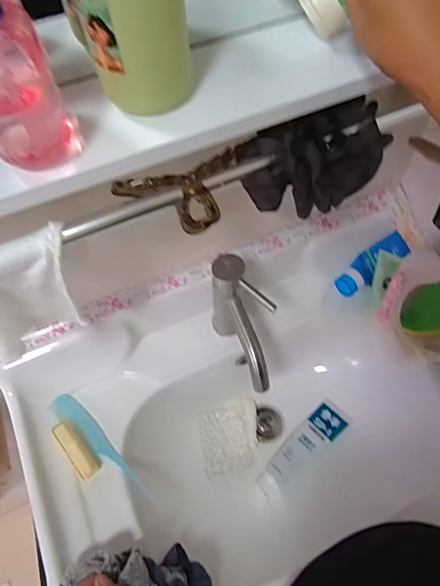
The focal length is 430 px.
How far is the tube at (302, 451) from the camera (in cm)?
71.3
